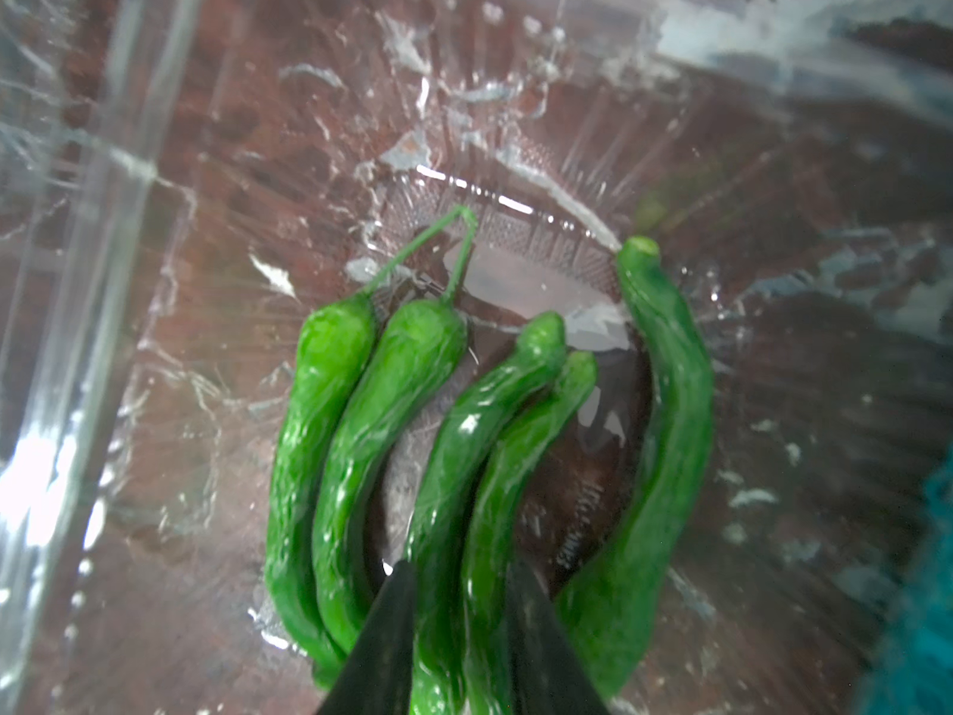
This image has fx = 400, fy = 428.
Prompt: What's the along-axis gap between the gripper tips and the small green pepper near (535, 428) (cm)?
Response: 2 cm in the pointing direction.

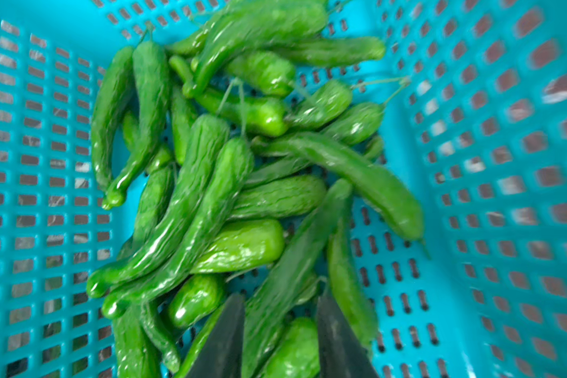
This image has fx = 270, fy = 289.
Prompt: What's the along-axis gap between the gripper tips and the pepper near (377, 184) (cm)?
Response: 6 cm in the pointing direction.

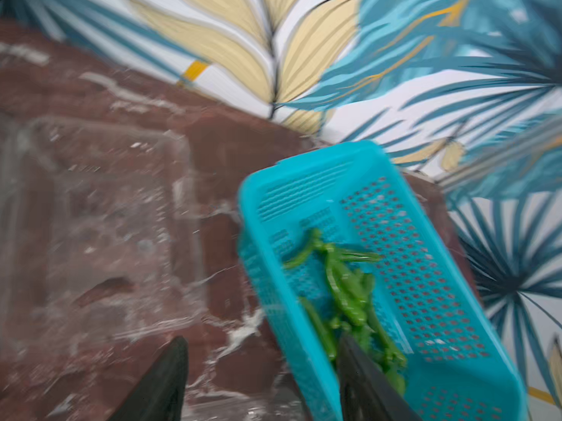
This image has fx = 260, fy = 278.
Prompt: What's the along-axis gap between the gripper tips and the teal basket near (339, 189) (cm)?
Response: 32 cm in the pointing direction.

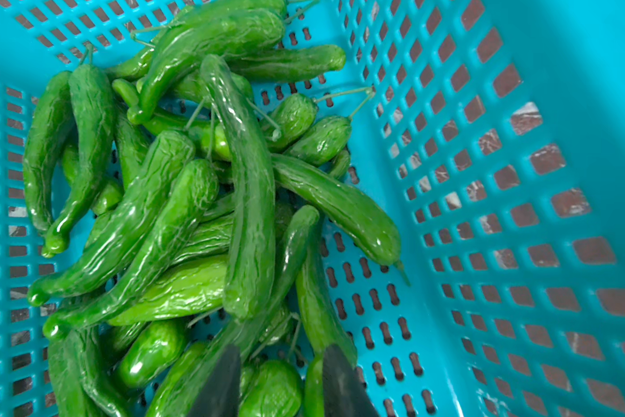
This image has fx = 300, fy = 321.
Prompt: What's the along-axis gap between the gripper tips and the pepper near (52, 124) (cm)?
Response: 12 cm in the pointing direction.

